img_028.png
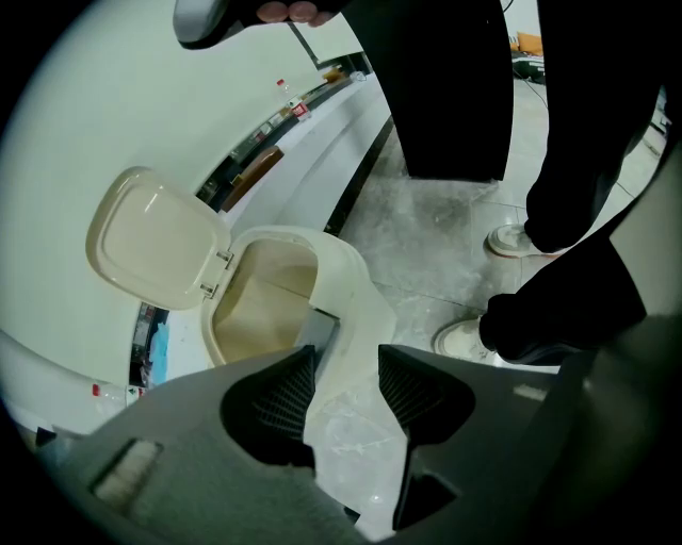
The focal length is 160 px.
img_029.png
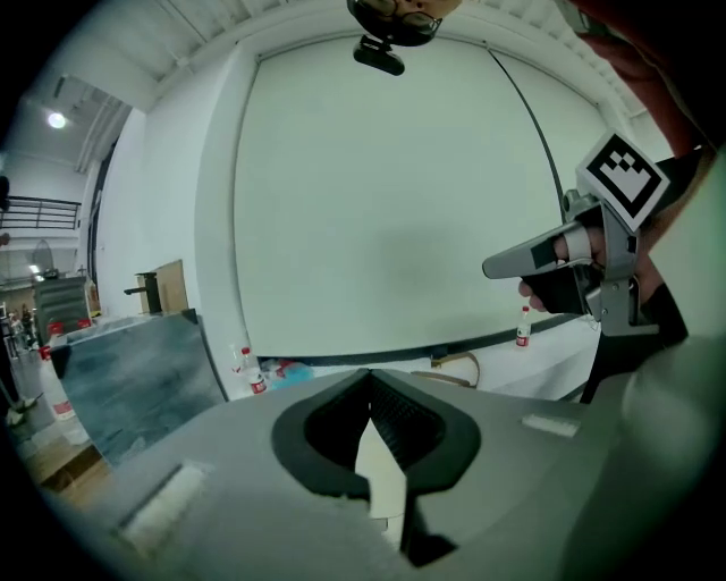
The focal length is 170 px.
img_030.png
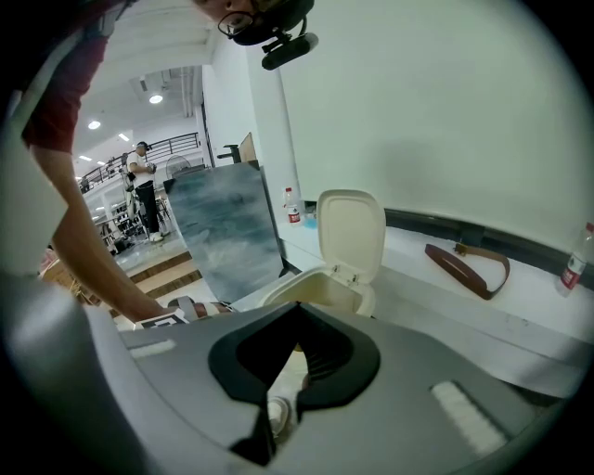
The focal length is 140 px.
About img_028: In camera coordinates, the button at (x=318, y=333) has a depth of 0.11 metres.
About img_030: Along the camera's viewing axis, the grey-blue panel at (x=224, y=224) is 0.70 metres out.
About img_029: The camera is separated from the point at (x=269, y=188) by 0.63 metres.
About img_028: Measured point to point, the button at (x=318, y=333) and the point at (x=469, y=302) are 0.47 metres apart.
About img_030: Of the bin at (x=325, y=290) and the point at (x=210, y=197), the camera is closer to the bin at (x=325, y=290).
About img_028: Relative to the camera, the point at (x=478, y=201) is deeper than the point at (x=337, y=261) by 0.35 metres.
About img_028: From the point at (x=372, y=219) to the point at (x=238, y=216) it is 0.52 metres.
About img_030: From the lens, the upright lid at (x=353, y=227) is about 0.31 metres away.
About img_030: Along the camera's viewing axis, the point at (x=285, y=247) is 0.97 metres out.
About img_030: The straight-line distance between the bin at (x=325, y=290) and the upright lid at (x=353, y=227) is 0.24 metres.
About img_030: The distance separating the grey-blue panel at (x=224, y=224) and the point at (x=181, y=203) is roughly 0.24 metres.
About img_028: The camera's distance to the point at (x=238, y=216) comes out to 0.35 metres.
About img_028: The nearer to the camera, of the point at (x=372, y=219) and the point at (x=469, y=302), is the point at (x=469, y=302).
